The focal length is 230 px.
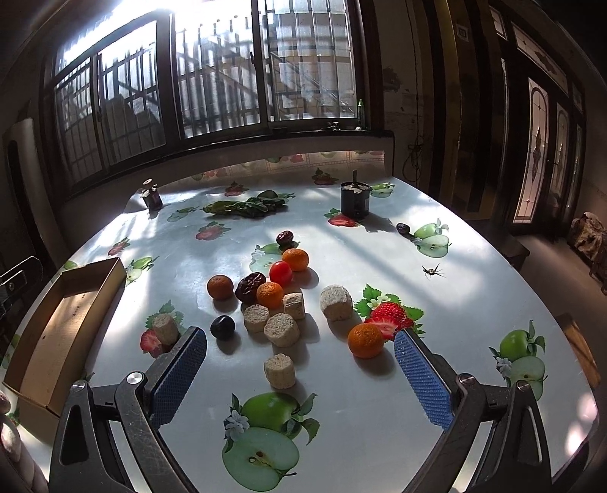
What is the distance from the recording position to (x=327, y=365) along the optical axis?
197mm

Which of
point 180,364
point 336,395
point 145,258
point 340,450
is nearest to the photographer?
point 180,364

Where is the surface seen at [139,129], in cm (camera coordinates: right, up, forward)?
(-110.3, 91.2, 112.5)

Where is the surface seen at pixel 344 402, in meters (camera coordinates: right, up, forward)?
(0.037, -0.116, 0.165)

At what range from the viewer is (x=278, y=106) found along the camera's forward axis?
116.4cm

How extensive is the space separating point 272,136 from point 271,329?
1218mm

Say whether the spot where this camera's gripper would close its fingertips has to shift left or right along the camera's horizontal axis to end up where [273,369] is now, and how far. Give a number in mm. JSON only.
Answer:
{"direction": "left", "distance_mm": 22}

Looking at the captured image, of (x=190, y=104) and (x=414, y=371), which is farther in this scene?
(x=190, y=104)

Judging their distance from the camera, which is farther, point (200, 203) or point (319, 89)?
point (319, 89)

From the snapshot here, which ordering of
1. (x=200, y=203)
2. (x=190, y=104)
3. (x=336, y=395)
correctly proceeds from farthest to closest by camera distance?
(x=190, y=104) > (x=200, y=203) > (x=336, y=395)

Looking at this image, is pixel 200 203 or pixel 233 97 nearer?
pixel 200 203

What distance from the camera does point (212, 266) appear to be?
339 mm

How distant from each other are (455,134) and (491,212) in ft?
2.036

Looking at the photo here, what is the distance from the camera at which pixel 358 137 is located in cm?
117.2

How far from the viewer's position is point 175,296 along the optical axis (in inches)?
11.31

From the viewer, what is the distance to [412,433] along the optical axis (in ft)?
0.426

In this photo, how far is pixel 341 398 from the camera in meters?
0.168

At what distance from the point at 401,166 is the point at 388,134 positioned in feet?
0.743

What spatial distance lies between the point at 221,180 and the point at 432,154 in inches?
48.27

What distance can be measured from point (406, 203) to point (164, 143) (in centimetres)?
154.4

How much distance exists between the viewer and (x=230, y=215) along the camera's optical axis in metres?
0.499

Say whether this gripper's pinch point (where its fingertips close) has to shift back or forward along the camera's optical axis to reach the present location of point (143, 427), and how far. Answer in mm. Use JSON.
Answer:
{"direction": "back", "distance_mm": 88}

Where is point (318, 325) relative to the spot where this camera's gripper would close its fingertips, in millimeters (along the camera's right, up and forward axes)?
(18, -31, 107)

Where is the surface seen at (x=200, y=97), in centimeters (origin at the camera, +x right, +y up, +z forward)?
(-61.3, 101.7, 108.6)

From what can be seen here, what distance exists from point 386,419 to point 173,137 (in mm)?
1652

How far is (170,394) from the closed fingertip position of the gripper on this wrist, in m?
0.080

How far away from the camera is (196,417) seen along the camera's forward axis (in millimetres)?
154
